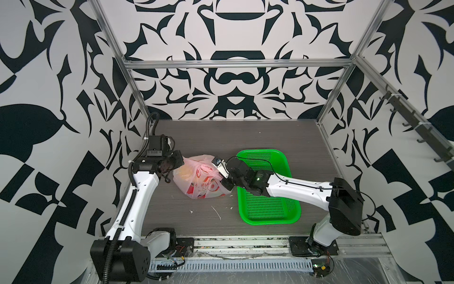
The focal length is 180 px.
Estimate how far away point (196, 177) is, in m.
0.799
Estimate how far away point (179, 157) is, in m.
0.712
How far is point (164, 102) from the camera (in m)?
1.172
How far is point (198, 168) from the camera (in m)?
0.784
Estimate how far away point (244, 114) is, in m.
1.266
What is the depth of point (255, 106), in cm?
121.5
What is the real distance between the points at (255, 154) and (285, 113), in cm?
46.6
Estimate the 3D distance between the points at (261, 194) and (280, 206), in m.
0.342
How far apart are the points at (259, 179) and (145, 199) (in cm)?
34.7
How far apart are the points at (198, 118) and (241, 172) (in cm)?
76.6
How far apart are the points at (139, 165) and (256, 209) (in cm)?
57.6
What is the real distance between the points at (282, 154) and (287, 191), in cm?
43.7
